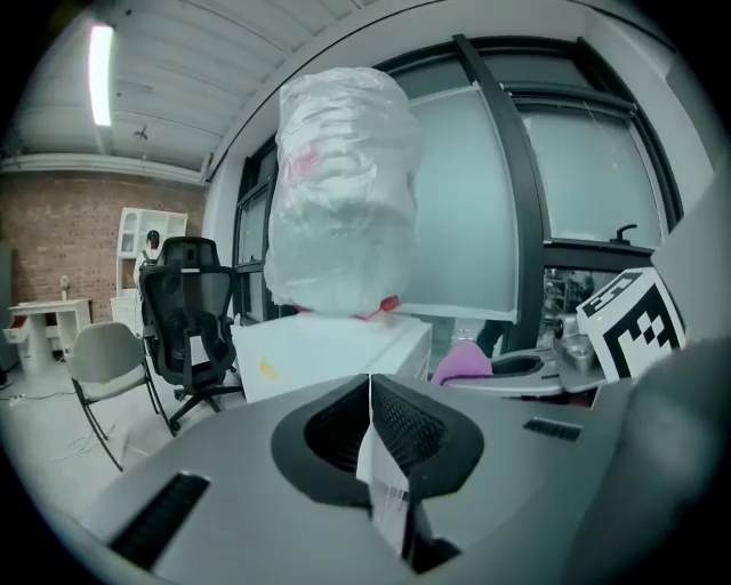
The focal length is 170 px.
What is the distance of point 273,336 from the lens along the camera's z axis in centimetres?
23.5

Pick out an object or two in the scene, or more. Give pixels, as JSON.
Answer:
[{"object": "thin white strip", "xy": [383, 490]}]

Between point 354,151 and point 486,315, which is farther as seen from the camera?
point 486,315

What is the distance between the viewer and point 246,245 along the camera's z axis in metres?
1.695

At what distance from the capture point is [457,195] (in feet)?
2.136

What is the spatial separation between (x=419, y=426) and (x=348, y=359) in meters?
0.122

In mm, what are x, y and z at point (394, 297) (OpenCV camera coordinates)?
(42, 9, 264)

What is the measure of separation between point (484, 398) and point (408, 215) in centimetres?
25.6

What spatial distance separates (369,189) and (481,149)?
0.811 m

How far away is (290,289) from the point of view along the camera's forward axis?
0.232m

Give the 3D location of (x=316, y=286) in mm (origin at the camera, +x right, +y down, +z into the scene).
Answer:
(-67, -8, 223)

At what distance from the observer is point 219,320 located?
0.856 metres

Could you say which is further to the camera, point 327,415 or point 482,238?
point 482,238

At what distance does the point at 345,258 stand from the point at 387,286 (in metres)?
0.075

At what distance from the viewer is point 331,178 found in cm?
19.0

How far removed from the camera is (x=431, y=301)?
0.756 metres

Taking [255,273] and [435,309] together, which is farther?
[255,273]

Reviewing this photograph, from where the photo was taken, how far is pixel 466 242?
0.655m
